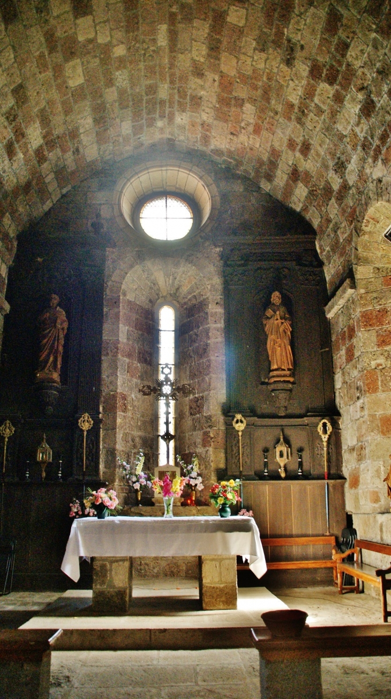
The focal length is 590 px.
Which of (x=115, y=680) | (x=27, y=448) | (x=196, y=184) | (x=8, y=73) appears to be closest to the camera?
(x=115, y=680)

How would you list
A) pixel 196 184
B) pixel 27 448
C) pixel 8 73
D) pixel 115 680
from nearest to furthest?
pixel 115 680 → pixel 8 73 → pixel 27 448 → pixel 196 184

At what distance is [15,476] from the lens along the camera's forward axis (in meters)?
8.74

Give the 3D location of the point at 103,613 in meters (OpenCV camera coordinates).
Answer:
(-0.93, 2.67, 5.93)

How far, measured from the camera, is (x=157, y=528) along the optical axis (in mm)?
6180

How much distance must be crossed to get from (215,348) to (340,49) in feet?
15.1

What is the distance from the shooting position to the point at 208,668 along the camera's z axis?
14.3 feet

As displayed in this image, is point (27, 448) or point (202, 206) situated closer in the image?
point (27, 448)

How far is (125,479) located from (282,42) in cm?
661

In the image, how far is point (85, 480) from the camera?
28.6 feet

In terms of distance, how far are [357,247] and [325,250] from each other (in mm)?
1412

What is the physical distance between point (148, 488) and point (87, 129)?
229 inches

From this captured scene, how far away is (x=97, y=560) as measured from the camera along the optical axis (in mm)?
6199

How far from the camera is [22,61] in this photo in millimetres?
7605

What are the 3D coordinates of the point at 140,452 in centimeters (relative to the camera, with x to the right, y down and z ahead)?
(-89, 166, 952)

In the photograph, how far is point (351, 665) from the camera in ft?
14.4

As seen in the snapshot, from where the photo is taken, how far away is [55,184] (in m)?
9.80

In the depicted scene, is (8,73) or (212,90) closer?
(8,73)

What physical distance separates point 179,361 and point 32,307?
104 inches

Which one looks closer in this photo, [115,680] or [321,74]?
[115,680]

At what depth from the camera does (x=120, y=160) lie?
1040cm

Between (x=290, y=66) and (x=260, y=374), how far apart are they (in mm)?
4495

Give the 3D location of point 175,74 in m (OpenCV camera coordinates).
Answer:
(-0.31, -4.21, 8.97)
